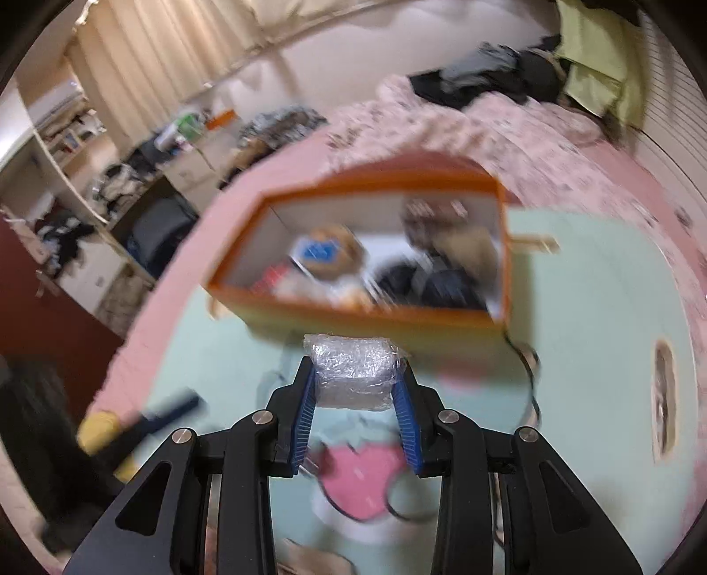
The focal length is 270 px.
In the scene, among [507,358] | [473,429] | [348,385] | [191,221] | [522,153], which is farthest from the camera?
[191,221]

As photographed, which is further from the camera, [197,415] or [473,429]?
[197,415]

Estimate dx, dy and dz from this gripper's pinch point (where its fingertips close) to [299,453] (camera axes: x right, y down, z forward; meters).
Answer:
(-0.019, 0.013, -0.052)

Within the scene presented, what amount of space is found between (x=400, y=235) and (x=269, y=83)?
1.309 m

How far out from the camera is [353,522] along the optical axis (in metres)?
0.137

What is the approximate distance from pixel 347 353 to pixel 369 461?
0.302 ft

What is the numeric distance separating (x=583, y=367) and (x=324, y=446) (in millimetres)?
198

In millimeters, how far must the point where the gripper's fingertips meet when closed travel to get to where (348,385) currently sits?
10

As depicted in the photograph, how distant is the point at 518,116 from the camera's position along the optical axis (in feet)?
1.628

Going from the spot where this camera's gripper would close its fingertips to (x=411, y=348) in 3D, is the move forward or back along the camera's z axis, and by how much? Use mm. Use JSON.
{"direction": "forward", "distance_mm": 68}

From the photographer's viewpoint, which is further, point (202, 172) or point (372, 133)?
point (202, 172)

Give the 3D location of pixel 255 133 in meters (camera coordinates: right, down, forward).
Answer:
(-0.485, -0.807, 1.087)

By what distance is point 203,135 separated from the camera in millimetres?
1017

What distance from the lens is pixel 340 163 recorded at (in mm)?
688

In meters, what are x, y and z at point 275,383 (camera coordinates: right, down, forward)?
(-0.068, 0.072, 0.220)

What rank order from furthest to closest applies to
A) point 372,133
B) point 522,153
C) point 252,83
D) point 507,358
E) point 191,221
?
point 191,221 → point 252,83 → point 372,133 → point 522,153 → point 507,358

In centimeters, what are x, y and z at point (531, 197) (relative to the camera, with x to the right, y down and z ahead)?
(29.8, -17.1, 36.4)

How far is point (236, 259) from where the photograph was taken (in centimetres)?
24.0

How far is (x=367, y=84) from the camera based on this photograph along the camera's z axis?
0.934 metres

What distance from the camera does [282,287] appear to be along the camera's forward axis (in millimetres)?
234

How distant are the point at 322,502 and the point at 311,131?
1.399m

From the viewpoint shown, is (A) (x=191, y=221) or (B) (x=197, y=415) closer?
(B) (x=197, y=415)

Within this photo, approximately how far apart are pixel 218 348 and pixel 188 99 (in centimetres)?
154.6

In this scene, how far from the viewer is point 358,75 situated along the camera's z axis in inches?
35.64

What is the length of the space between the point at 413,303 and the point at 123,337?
1.832 m

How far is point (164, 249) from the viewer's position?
52.64 inches

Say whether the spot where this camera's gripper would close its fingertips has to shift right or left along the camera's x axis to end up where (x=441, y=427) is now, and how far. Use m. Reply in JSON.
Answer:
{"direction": "right", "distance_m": 0.026}
